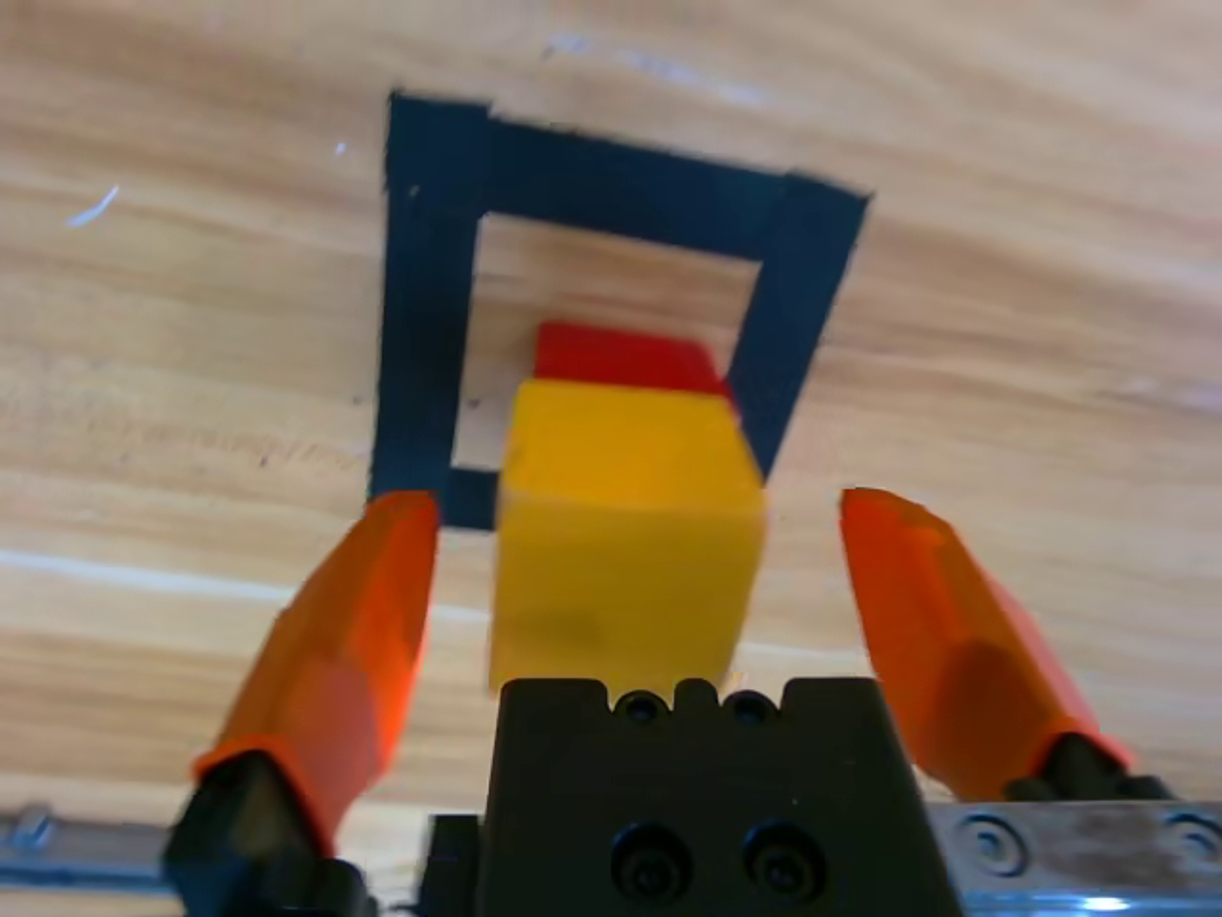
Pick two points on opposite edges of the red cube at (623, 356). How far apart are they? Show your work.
Physical size: about 4.1 cm
Endpoints: (535, 348), (715, 365)
Apparent size = sqrt((715 - 535)^2 + (365 - 348)^2) = 181 px
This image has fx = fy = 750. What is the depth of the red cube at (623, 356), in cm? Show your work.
Distance = focal length * physical size / apparent size = 750 * 4.1 / 181 = 17.0 cm
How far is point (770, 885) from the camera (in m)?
0.066
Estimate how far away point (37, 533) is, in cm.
19.4
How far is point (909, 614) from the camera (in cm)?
11.9
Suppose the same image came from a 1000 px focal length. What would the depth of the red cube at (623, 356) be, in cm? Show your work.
Distance = focal length * physical size / apparent size = 1000 * 4.1 / 181 = 22.7 cm
